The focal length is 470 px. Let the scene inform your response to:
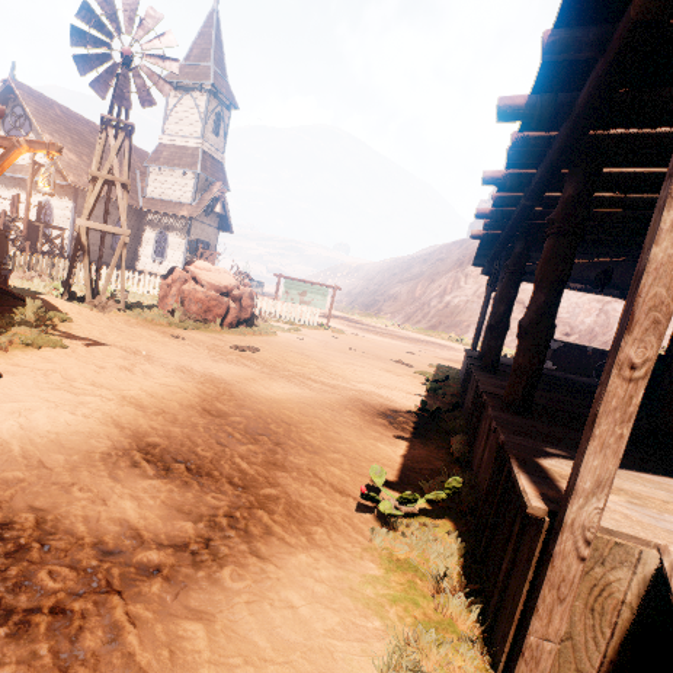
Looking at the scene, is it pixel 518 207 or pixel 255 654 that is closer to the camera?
pixel 255 654

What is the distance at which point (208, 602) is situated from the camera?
2.41m

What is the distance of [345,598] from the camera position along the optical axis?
8.92 ft

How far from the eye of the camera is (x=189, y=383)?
6984 mm

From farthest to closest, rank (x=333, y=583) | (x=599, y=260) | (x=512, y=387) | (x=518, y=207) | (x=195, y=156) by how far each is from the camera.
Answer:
(x=195, y=156), (x=599, y=260), (x=518, y=207), (x=512, y=387), (x=333, y=583)

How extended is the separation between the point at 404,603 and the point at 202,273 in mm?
14096

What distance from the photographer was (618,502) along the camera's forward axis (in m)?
2.68

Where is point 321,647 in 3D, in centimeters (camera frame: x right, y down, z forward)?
(-8, 160, 228)

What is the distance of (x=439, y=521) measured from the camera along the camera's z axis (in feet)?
13.7

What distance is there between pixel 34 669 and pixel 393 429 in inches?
225

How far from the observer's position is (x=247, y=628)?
229cm

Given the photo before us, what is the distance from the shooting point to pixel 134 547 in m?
2.72

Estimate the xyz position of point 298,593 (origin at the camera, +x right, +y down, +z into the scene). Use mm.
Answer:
(-232, 1530, 2655)

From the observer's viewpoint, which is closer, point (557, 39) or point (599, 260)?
point (557, 39)

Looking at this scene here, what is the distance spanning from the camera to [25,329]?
312 inches

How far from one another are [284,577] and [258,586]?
20 cm

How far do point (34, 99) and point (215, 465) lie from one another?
105ft

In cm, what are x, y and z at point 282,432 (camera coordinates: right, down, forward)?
(-68, 119, 561)

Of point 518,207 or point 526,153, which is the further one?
point 518,207

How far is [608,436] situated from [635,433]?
377 centimetres

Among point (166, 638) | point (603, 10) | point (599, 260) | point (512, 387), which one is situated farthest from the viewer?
point (599, 260)

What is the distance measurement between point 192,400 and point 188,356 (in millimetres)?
3236

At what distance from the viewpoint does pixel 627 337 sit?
2060 millimetres
